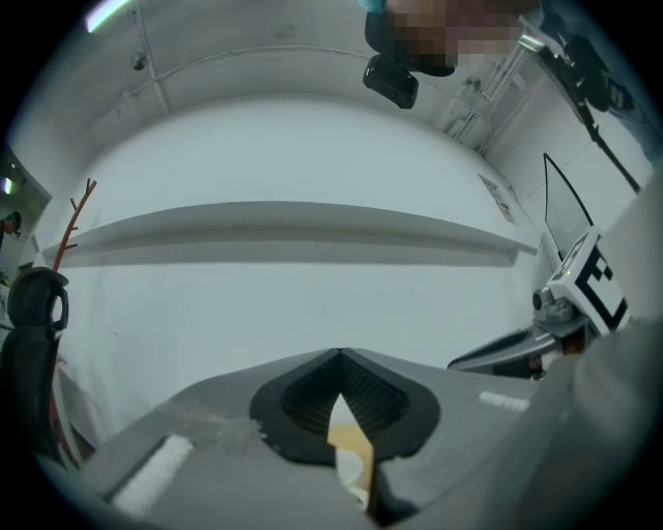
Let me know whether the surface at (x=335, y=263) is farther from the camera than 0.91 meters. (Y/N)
N
